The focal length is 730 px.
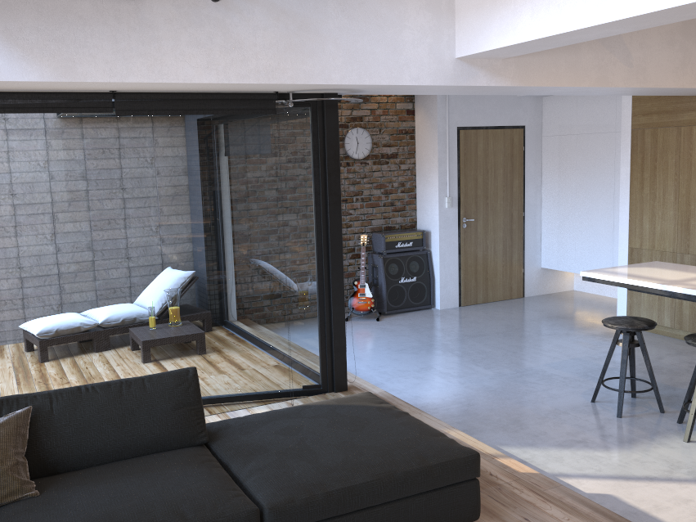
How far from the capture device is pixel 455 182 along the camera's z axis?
8.53 metres

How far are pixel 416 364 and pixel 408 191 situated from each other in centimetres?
296

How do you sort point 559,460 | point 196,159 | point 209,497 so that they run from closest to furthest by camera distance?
point 209,497, point 559,460, point 196,159

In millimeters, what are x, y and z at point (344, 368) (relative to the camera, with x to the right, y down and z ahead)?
(-24, 754, 5077)

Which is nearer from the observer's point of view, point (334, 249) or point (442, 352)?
point (334, 249)

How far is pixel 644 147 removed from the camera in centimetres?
709

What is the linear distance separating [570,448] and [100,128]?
3568 mm

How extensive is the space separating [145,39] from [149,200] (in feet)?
4.12

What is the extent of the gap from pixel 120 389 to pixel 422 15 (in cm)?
285

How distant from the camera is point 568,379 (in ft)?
19.3

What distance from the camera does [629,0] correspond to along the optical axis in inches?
135

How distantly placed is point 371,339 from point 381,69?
11.5ft

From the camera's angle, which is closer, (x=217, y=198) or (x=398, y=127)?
(x=217, y=198)

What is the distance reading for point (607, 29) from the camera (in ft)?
12.3

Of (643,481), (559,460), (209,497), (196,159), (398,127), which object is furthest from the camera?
(398,127)

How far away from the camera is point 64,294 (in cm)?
468

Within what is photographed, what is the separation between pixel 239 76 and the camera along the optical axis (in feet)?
13.1

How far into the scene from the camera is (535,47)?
4.28 m

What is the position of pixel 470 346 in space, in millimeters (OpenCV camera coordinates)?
(1169, 816, 6958)

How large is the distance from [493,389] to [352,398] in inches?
85.7

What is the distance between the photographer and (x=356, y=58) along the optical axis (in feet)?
14.1

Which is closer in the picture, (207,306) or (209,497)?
(209,497)

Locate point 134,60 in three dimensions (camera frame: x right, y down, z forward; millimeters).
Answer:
(-1101, -1031, 3713)
